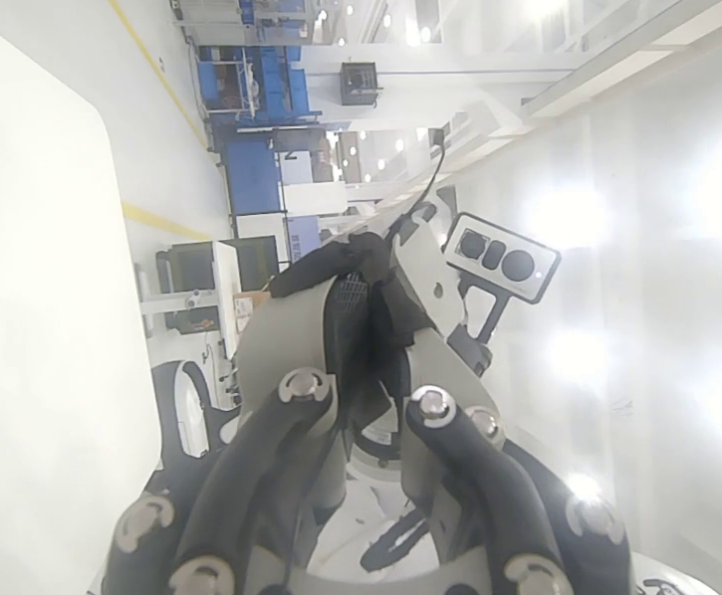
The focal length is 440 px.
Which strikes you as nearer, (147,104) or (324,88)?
(147,104)

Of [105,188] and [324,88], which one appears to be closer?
[105,188]

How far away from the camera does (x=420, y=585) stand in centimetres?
6.9

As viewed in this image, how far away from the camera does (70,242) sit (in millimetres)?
477

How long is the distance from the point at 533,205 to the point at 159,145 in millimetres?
3888

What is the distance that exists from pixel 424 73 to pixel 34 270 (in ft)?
18.284

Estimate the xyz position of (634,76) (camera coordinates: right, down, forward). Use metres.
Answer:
(2.269, -1.830, 3.536)

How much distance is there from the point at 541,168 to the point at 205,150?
404.6 centimetres

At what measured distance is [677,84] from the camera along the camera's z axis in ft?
10.412

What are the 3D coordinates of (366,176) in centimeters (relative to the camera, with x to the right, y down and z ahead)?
(12.1, -196.7, 714.5)

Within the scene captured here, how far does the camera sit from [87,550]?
1.375ft

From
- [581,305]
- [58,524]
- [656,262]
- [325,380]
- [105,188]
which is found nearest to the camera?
[325,380]

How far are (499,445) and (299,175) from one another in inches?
262.34

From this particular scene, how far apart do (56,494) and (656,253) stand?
4086mm

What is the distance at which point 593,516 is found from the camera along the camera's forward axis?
0.077 metres

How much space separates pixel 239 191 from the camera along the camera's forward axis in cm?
614.7

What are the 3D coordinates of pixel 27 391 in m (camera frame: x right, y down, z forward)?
(-0.269, 0.076, 0.374)

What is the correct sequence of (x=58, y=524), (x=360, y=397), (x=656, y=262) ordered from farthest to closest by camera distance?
(x=656, y=262) > (x=58, y=524) > (x=360, y=397)

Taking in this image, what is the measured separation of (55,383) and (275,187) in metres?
6.108

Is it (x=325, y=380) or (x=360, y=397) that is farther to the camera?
(x=360, y=397)

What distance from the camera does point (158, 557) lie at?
76 mm

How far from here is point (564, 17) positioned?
4.247 meters

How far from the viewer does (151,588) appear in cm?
7.4
